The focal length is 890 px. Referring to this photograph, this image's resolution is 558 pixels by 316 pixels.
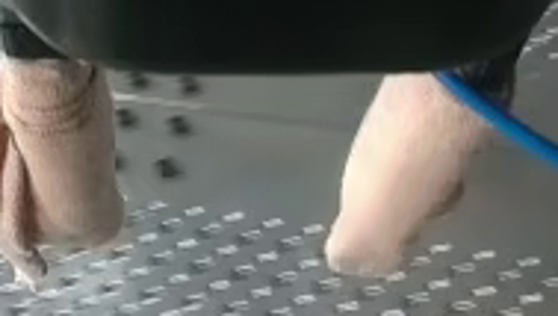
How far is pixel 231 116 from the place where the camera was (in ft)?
1.606

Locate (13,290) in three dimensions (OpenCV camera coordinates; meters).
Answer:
(-0.128, 0.064, 0.422)

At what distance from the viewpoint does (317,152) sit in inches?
18.71

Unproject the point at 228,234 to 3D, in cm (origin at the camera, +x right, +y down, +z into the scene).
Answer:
(-2.5, 3.8, 44.2)

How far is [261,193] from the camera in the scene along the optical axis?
1.504 feet

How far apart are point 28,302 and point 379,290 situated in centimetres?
16.6

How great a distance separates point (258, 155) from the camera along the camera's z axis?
1.554 ft

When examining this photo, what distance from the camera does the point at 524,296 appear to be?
1.395ft

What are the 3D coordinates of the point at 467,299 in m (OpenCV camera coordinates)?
(0.086, 0.065, 0.424)

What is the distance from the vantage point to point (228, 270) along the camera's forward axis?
430 millimetres

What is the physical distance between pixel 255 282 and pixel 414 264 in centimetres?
7.6

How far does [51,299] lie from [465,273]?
0.641ft

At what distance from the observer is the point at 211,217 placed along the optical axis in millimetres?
448

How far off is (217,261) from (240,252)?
0.012m

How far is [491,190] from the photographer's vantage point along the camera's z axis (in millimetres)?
462

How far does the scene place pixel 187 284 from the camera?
16.67 inches
